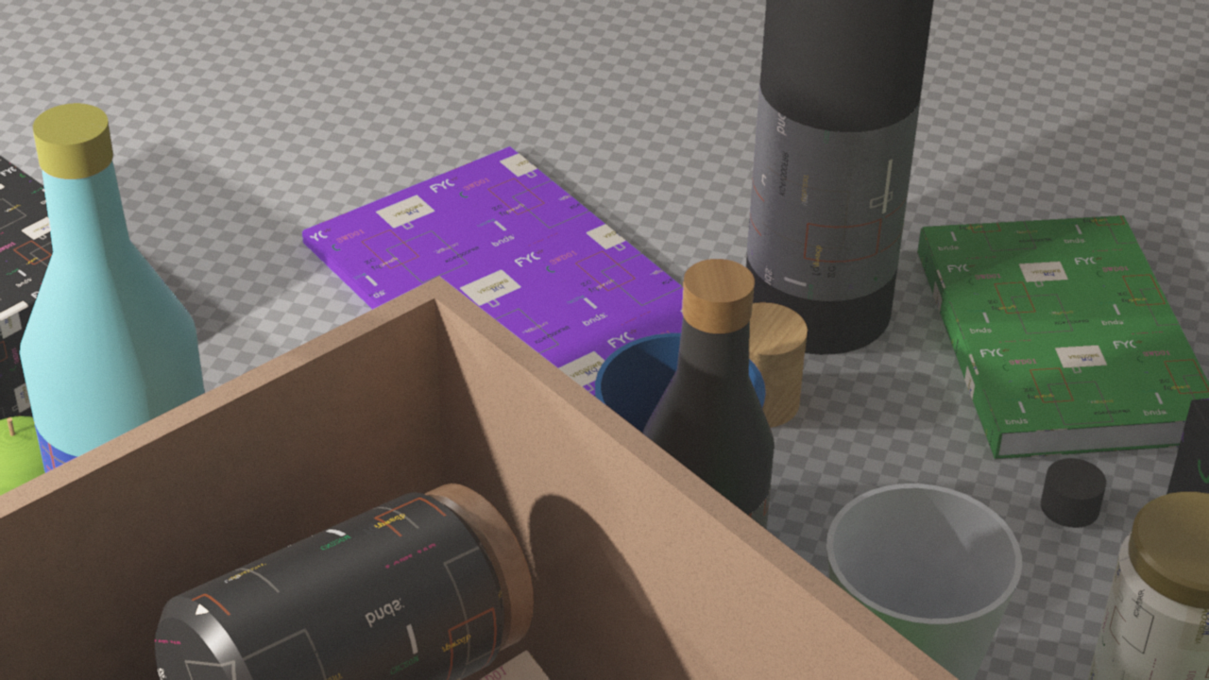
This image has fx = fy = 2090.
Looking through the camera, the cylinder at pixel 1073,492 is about 1096 mm away.
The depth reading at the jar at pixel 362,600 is 796 mm.
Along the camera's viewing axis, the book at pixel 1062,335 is 1196 mm out.
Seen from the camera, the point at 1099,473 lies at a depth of 1107 mm.
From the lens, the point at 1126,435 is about 1148 mm away.
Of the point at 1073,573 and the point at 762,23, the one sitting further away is the point at 762,23.
